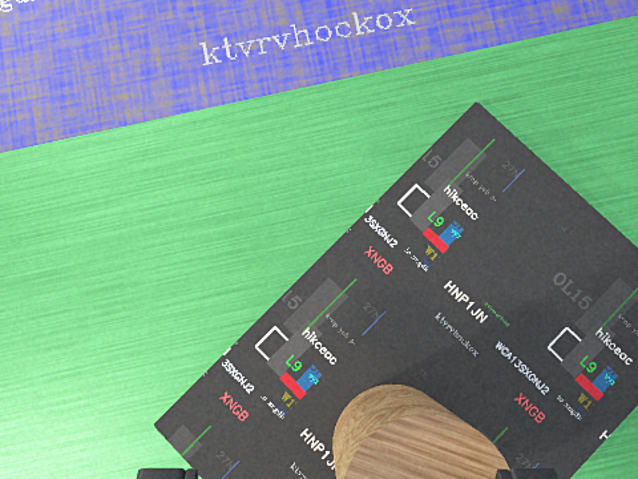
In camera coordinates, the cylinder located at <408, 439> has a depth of 15.1 centimetres.
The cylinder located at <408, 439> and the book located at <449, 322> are 7.8 centimetres apart.
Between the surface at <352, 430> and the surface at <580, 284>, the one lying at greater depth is the surface at <580, 284>.
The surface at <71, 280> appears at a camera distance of 23.2 centimetres.
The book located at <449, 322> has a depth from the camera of 22.2 centimetres.
